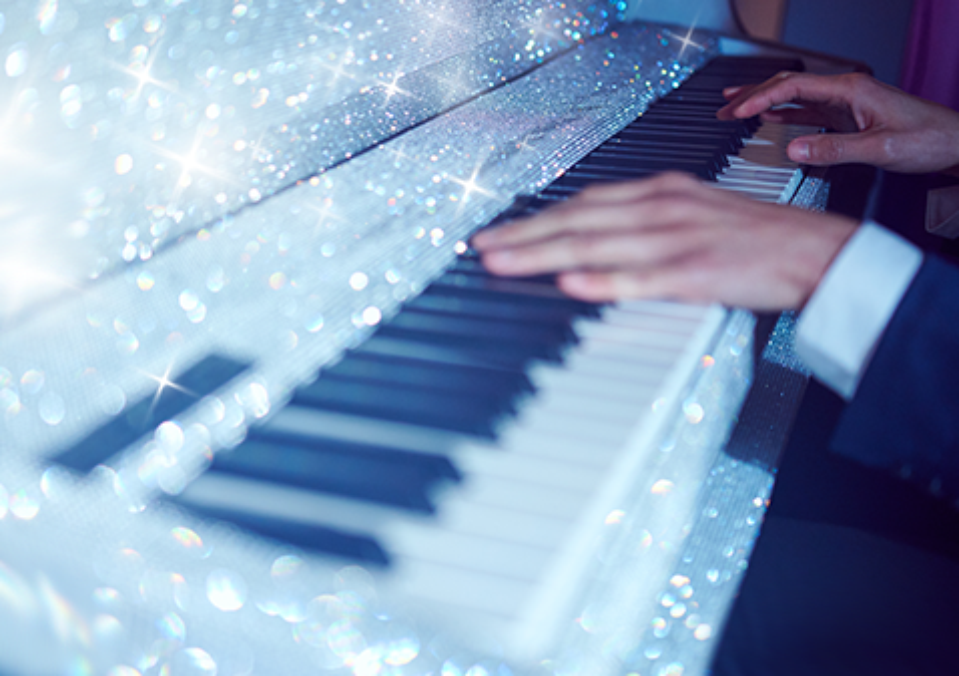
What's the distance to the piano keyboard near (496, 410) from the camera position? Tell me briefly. The camera is 87.9 cm from the piano keyboard near (496, 410).
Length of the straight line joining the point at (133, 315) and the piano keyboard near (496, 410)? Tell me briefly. roughly 35.6 cm
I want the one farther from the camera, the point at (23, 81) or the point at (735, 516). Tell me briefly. That would be the point at (735, 516).
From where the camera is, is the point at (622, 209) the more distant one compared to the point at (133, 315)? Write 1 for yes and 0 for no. 1
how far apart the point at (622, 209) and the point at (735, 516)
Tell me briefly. They're about 38.0 cm apart.
